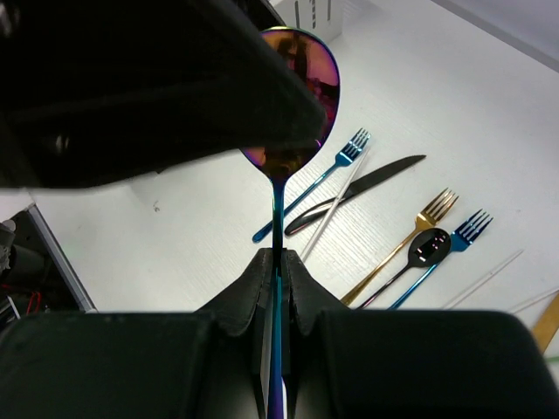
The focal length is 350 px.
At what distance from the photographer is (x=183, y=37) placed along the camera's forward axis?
0.247 ft

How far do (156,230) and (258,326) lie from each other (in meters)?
0.434

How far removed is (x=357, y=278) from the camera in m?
0.413

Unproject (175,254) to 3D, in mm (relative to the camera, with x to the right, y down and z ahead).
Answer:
(-134, 61, 455)

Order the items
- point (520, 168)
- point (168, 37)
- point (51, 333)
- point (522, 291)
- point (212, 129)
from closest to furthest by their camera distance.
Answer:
point (51, 333)
point (168, 37)
point (212, 129)
point (522, 291)
point (520, 168)

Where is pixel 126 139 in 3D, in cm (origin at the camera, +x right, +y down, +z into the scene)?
(-4.0, -1.8, 9.1)

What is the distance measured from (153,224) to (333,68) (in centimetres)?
41.7

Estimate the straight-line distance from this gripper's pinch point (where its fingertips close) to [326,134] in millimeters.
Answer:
58

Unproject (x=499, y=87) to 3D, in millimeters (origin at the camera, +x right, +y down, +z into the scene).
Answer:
(318, -172, 486)

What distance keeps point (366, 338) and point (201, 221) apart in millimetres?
450

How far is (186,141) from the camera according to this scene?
0.097 metres

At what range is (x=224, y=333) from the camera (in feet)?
0.136

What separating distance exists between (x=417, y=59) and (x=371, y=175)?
0.701 feet

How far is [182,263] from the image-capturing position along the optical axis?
1.472ft

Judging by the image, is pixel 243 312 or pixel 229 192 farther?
pixel 229 192

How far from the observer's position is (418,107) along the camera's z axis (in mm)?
490

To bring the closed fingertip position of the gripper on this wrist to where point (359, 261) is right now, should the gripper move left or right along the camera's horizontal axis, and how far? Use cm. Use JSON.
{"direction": "right", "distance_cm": 10.1}

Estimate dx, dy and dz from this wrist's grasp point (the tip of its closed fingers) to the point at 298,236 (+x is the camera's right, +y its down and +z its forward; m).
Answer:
(0.028, 0.015, 0.293)

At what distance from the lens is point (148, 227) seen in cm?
47.5

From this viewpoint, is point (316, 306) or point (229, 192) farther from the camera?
point (229, 192)

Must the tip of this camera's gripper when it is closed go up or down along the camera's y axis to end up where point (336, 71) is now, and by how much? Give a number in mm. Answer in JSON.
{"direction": "up", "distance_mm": 65}

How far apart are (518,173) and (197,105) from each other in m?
0.479

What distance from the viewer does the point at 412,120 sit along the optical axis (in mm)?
484

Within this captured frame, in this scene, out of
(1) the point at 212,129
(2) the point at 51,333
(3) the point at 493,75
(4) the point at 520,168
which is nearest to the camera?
(2) the point at 51,333

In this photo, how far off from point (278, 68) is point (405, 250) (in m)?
0.377

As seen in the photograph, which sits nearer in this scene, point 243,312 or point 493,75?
point 243,312

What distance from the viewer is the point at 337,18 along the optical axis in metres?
0.526
